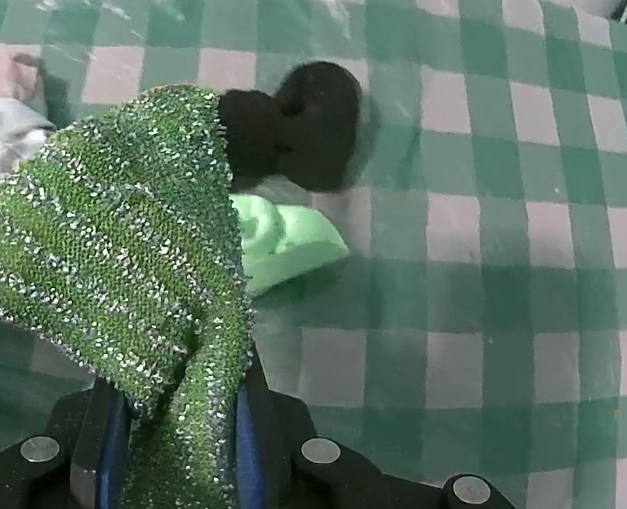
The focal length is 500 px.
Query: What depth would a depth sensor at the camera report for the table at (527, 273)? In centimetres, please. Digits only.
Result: 25.1
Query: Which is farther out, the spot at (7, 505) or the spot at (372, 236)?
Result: spot at (372, 236)
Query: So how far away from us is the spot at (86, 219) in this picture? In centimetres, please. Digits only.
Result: 8.6
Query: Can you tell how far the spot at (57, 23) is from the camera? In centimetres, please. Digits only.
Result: 23.6
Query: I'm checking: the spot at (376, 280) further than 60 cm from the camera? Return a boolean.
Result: false
